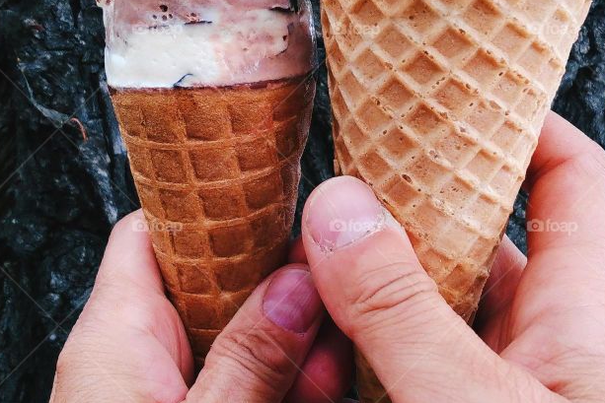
Tell me the distance from the viewpoint to the chocolate swirl ice cream located at (205, 10). In cm, please. Reply in plain English.
It's 22.2 cm away.
